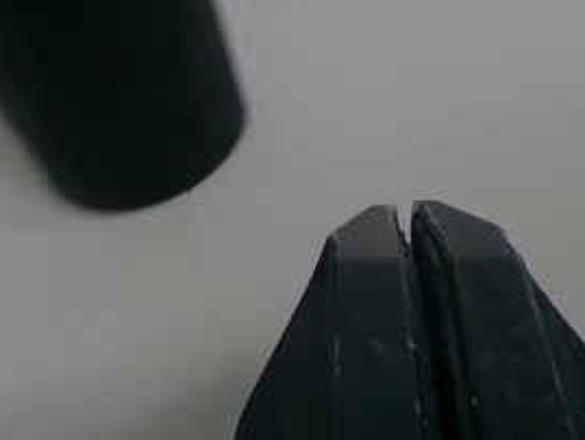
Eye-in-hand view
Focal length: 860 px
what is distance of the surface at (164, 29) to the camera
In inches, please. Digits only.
8.0

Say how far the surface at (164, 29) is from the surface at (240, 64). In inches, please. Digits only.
2.4

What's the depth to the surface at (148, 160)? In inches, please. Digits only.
8.7

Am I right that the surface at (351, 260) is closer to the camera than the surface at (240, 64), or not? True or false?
true

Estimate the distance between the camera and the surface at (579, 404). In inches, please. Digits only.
2.6

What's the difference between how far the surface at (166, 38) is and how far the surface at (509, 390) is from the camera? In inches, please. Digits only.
5.5

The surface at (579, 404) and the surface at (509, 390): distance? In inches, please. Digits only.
0.2

